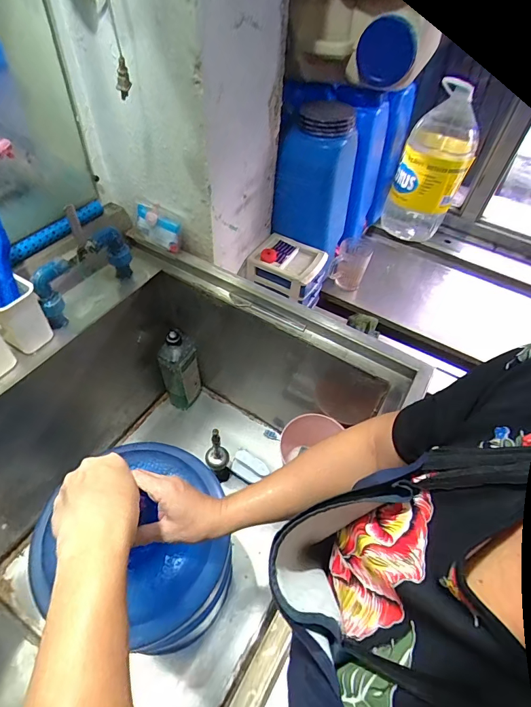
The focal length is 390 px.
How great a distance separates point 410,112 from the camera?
3.457 ft

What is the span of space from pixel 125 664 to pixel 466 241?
56.02 inches

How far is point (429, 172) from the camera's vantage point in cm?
108.2

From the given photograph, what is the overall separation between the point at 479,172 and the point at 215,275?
90.0 cm

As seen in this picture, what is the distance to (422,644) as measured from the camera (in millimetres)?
207

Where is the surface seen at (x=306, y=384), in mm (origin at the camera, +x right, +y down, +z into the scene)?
(111, 84, 1045)

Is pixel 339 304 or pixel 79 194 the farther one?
pixel 339 304

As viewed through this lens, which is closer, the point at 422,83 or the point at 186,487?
the point at 186,487

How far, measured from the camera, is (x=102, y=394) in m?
0.885

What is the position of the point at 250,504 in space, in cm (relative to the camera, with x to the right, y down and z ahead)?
(-1.7, 17.7, 45.1)

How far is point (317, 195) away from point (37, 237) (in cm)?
61.6

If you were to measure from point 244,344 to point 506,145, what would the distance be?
2.986ft

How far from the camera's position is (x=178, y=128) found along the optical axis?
621mm

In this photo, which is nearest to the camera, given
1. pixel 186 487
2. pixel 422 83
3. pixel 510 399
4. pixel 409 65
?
pixel 510 399

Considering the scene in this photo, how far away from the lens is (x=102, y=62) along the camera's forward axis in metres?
0.600

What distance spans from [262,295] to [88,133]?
0.431 m

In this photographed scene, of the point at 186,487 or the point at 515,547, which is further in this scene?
the point at 186,487

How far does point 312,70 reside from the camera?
2.855 feet

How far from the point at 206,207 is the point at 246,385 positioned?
0.485m

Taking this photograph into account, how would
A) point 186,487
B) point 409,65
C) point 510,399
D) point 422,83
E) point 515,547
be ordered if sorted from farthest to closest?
point 422,83
point 409,65
point 186,487
point 510,399
point 515,547

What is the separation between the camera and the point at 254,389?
1.031 metres

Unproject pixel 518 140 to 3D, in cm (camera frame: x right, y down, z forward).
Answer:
(69.7, -58.9, 106.2)

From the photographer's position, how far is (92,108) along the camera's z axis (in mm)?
665
